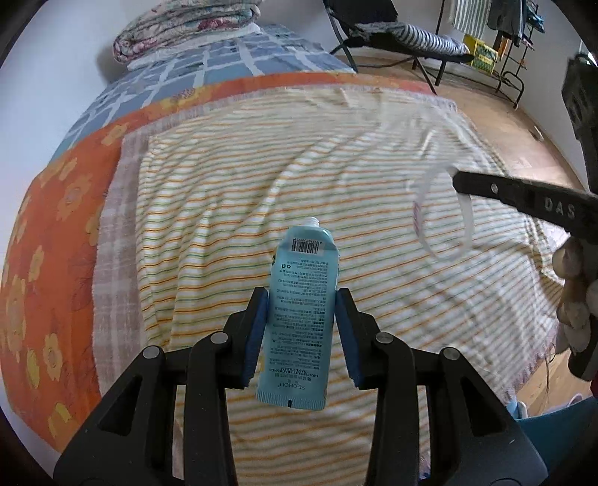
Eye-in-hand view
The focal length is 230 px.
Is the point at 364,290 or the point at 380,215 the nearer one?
the point at 364,290
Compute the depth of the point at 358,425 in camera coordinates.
4.8 inches
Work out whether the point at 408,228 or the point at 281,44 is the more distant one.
the point at 281,44
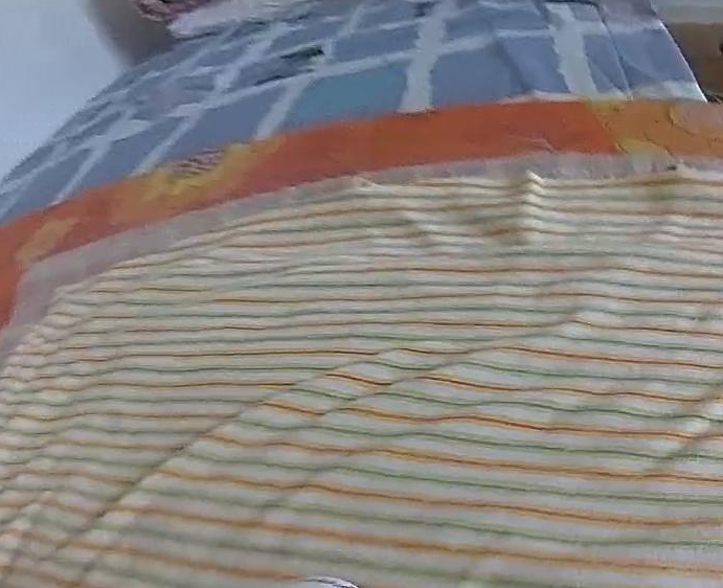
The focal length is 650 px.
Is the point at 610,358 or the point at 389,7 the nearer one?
the point at 610,358
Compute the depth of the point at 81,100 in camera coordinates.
46.2 inches
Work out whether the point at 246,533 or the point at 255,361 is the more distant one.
the point at 255,361
